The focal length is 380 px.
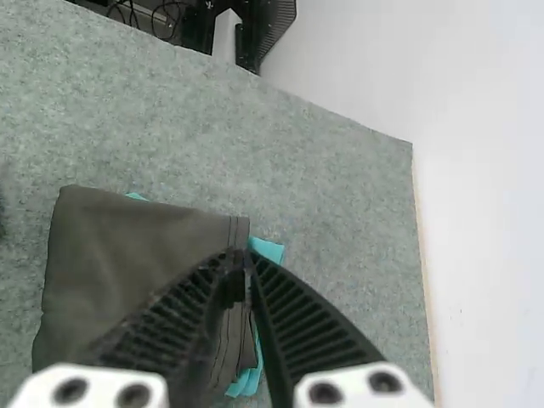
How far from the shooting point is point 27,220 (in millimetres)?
319

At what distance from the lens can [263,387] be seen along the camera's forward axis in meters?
0.366

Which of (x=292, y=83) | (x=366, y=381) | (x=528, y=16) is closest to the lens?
(x=366, y=381)

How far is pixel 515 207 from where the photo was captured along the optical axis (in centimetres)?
46.4

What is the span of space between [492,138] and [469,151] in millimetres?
32

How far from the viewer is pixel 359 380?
0.245ft

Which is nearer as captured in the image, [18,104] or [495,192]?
[18,104]

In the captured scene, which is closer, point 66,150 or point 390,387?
point 390,387

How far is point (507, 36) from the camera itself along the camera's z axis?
1.746ft

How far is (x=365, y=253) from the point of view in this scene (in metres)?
0.476

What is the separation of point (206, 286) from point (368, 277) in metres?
0.388

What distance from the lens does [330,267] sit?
0.444 meters

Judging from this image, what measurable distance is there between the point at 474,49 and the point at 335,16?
0.474 metres

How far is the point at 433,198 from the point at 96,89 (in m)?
0.459

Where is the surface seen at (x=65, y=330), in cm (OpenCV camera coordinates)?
(-14.4, 9.2, 27.5)

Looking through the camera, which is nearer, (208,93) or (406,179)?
(208,93)

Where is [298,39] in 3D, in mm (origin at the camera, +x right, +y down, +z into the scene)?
(89, -460, 1112)

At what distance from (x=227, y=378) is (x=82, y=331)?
12.5 cm

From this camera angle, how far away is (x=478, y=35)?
0.575m

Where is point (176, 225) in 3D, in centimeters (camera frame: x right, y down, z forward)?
(-7.9, 2.2, 33.3)

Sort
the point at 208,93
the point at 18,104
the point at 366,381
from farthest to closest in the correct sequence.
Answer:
the point at 208,93 > the point at 18,104 > the point at 366,381

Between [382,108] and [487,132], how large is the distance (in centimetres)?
22.4

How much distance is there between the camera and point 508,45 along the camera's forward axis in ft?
1.732
